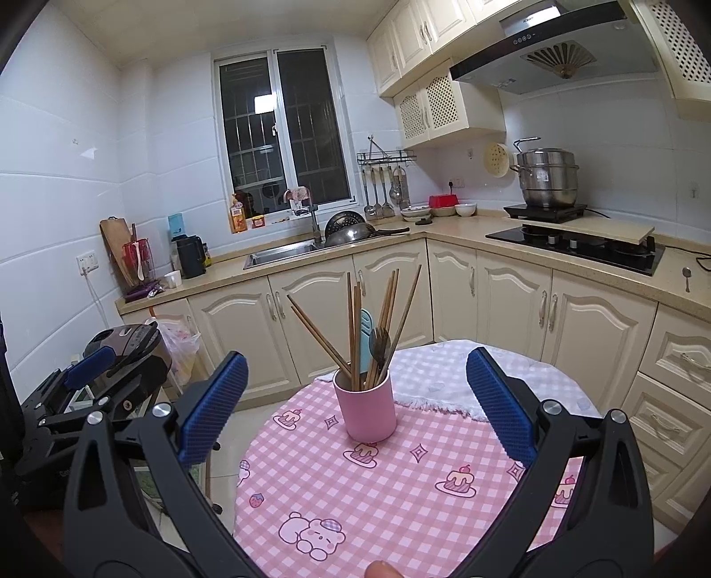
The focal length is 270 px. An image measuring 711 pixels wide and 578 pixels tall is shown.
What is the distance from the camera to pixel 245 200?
1754mm

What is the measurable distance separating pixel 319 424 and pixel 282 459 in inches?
3.70

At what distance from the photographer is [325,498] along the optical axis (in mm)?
271

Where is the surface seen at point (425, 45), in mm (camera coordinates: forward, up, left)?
(1088, 1260, -372)

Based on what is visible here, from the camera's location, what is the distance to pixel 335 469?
1.051ft

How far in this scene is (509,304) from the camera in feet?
3.25

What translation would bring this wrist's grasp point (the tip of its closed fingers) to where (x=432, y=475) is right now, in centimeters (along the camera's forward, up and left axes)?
(15.4, -23.3, -9.7)

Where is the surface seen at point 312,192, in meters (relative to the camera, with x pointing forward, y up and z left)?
(1.909, 0.588, 0.331)

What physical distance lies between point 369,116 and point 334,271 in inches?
49.11

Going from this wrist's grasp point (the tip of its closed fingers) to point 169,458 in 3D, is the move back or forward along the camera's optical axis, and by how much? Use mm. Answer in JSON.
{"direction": "back", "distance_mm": 84}

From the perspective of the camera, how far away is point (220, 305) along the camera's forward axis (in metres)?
1.22

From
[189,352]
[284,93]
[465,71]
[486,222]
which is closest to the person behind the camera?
[465,71]

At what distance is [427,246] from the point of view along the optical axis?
1504 mm

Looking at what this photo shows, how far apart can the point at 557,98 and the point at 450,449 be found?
60.63 inches

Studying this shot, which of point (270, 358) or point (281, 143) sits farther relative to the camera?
point (281, 143)

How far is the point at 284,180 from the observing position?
1818mm

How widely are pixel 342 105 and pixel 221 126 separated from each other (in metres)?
0.89

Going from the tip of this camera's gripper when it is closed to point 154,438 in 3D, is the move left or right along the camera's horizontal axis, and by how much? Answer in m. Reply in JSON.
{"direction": "left", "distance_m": 0.058}

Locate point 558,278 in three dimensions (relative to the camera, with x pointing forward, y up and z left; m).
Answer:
(0.728, -0.017, -0.658)

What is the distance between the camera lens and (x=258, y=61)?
4.973ft

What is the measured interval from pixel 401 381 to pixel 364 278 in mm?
956

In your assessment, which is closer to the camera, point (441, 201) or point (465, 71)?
point (465, 71)

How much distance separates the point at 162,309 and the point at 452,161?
83.40 inches

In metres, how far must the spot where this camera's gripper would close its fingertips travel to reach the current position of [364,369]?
0.28

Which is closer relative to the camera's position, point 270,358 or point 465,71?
point 465,71

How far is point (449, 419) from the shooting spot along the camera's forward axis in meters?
0.38

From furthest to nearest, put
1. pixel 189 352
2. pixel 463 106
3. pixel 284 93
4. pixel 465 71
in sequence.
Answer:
pixel 284 93 → pixel 463 106 → pixel 189 352 → pixel 465 71
